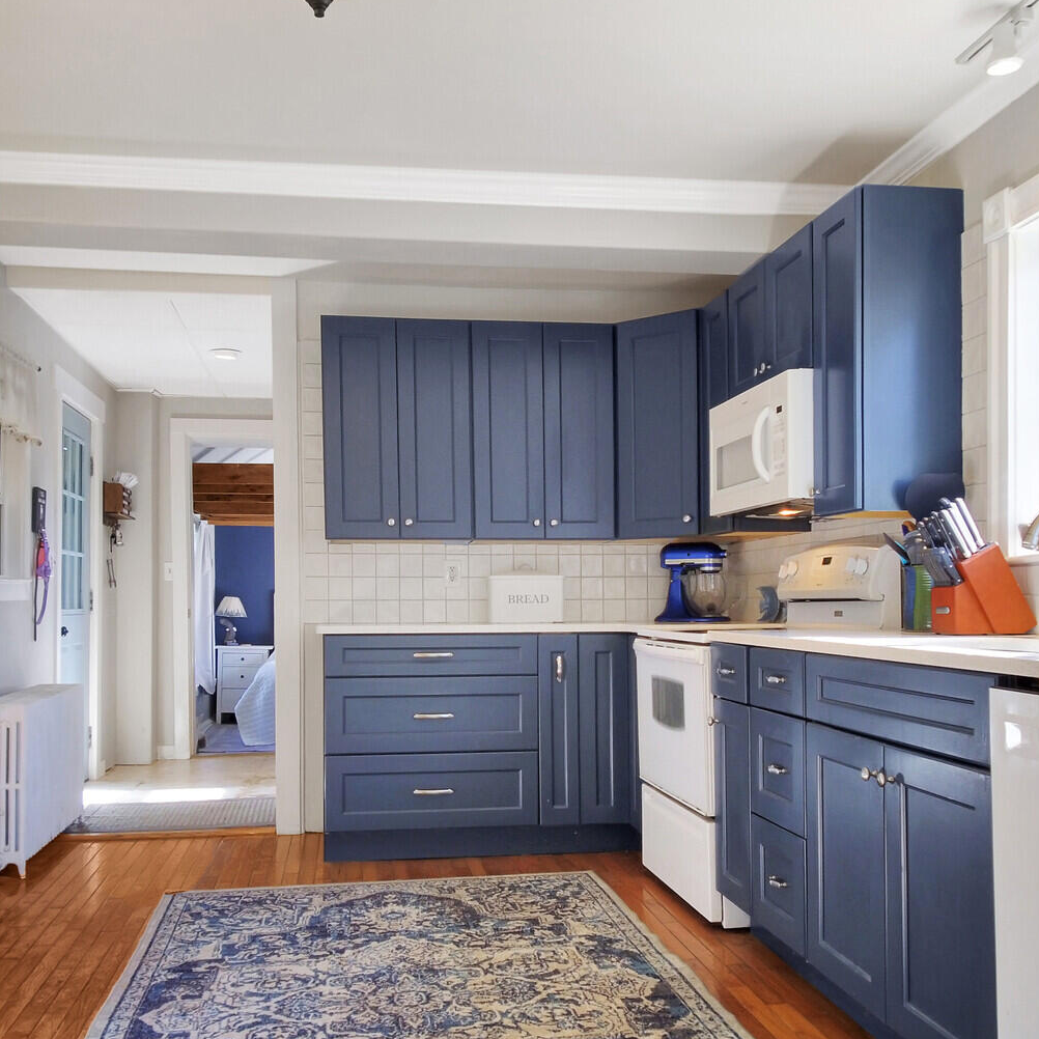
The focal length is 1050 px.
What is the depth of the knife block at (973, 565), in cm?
276.4
